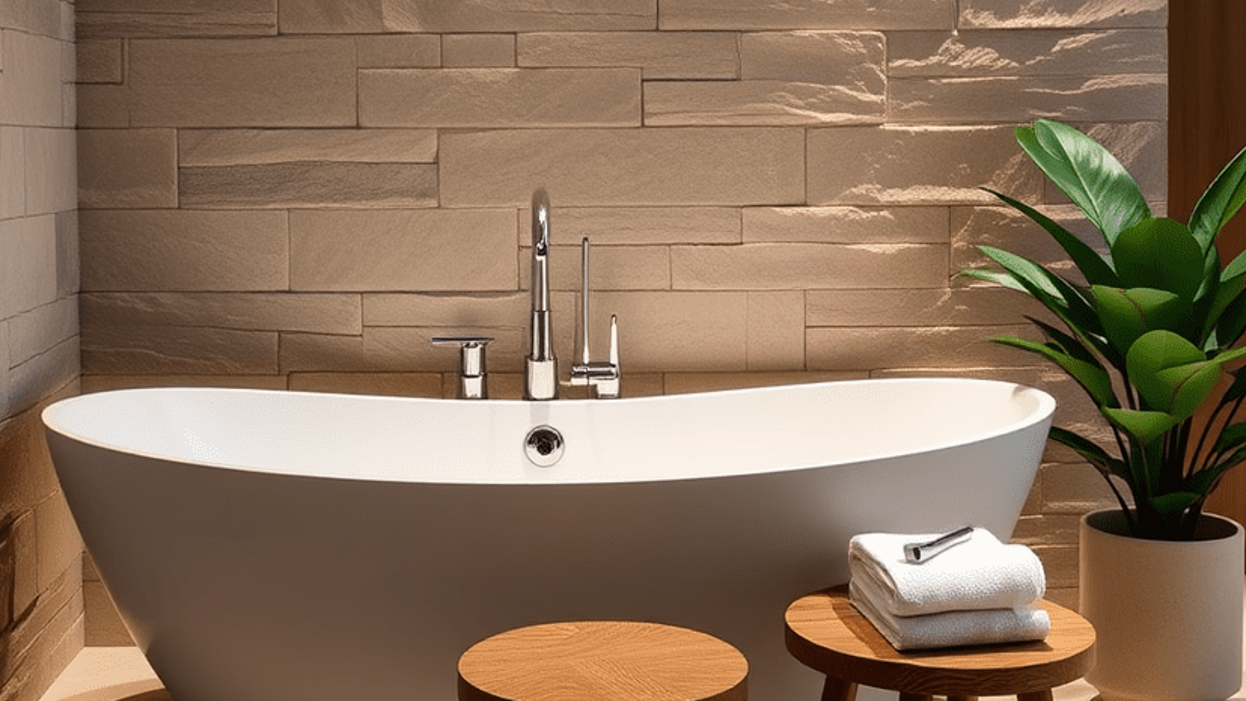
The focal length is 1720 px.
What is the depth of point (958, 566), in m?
2.266
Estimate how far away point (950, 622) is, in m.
2.266
